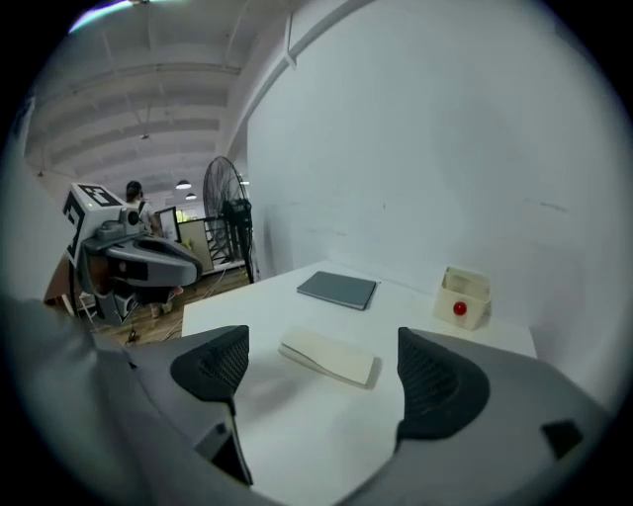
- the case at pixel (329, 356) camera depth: 22.9 centimeters.
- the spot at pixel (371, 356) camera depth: 22.0 centimeters.
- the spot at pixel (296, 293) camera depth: 45.4 centimeters.
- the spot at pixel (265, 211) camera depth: 125.0 centimeters.
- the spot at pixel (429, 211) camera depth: 35.5 centimeters.
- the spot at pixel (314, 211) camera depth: 74.1 centimeters.
